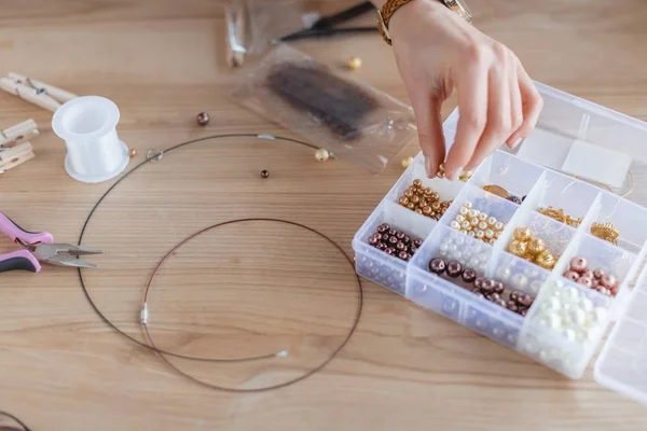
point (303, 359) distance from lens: 72.4 cm.
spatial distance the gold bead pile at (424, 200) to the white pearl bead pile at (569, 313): 12.9 cm.
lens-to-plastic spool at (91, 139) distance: 79.9 cm.
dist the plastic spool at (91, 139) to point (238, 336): 17.7 cm.
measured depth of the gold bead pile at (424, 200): 78.2 cm.
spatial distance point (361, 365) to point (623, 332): 16.2 cm.
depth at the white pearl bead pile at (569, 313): 71.0 cm.
